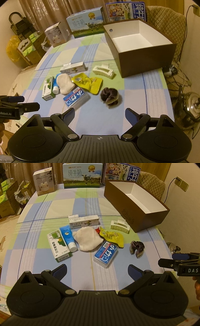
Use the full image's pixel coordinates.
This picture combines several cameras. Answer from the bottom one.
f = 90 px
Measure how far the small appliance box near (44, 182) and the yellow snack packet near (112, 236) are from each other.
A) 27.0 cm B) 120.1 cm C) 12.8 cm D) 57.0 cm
D) 57.0 cm
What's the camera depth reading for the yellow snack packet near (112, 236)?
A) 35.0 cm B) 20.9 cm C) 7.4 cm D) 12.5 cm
A) 35.0 cm
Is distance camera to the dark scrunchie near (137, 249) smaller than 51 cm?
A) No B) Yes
B) Yes
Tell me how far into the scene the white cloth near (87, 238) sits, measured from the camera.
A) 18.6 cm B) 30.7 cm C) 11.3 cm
B) 30.7 cm
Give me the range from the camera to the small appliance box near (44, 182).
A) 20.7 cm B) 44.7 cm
B) 44.7 cm
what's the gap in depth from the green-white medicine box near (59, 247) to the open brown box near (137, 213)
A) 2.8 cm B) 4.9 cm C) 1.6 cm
B) 4.9 cm
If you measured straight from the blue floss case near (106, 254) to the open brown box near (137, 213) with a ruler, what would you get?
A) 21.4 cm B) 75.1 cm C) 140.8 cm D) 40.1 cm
A) 21.4 cm
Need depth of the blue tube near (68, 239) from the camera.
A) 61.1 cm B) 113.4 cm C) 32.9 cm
C) 32.9 cm
